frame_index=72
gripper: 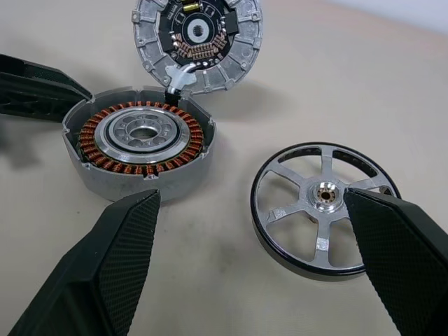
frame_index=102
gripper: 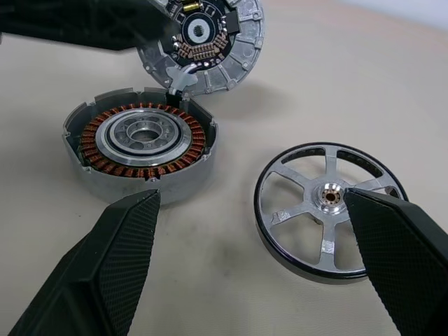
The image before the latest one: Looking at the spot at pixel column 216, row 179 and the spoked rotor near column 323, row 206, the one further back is the spot at pixel column 216, row 179.
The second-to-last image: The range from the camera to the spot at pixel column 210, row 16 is 194 mm.
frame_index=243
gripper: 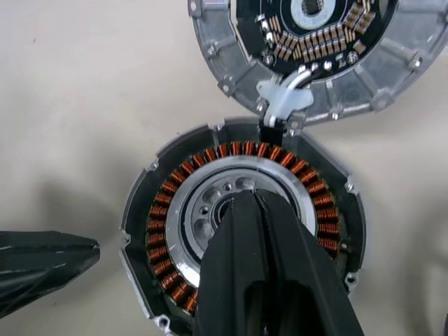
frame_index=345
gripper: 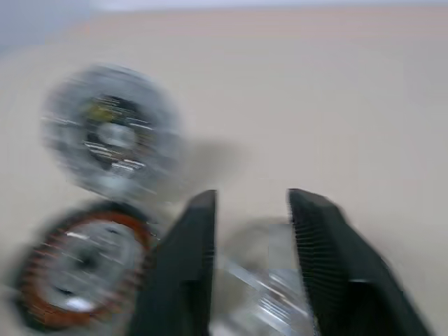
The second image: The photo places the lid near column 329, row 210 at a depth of 156 mm.
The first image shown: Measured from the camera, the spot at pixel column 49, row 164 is 180 mm away.
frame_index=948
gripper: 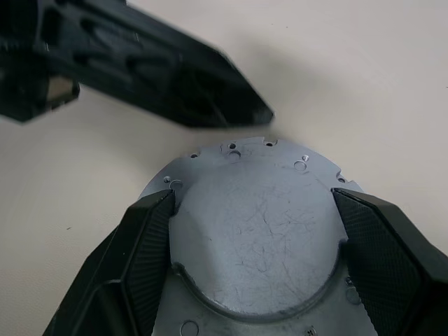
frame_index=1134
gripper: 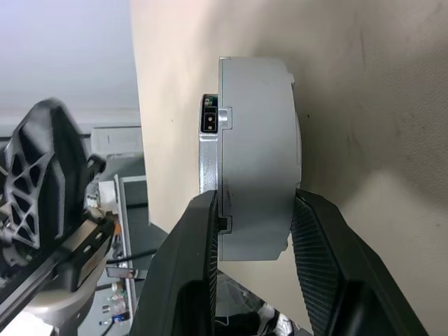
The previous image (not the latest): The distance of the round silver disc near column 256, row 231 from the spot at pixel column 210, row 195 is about 20 mm.
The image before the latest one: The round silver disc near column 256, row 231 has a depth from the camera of 88 mm.
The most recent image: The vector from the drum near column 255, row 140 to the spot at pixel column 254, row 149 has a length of 3 mm.
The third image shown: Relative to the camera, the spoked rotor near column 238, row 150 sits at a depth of 128 mm.
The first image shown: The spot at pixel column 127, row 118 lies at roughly 183 mm from the camera.
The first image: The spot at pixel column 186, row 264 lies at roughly 143 mm from the camera.
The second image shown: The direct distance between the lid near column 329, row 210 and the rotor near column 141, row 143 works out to 118 mm.
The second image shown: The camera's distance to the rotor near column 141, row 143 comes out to 167 mm.
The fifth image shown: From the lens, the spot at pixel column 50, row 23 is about 69 mm away.
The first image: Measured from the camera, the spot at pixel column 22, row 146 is 186 mm away.
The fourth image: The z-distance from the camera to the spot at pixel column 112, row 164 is 198 mm.
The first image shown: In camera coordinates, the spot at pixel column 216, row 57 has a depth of 203 mm.
